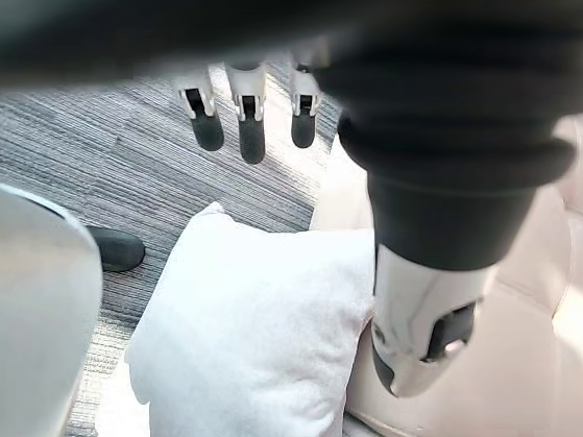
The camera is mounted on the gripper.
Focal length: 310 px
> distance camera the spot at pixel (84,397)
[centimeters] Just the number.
45
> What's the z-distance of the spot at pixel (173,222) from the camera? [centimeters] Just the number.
55
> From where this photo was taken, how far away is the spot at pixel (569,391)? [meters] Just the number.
0.40
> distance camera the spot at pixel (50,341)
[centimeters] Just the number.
9
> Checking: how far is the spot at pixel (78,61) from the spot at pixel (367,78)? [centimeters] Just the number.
6
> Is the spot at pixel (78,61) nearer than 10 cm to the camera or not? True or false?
true
